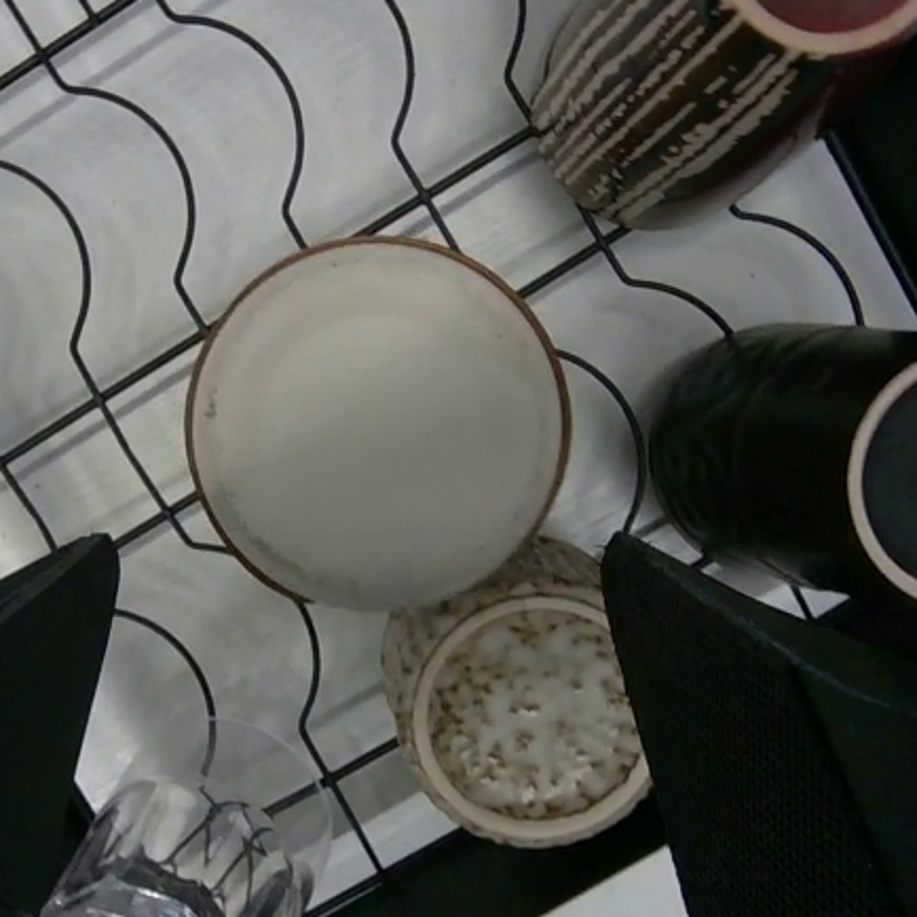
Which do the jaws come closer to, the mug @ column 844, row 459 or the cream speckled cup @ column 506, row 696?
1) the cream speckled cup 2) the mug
1)
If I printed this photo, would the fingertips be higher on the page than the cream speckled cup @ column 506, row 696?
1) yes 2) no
1)
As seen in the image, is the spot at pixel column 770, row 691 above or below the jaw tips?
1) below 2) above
1)
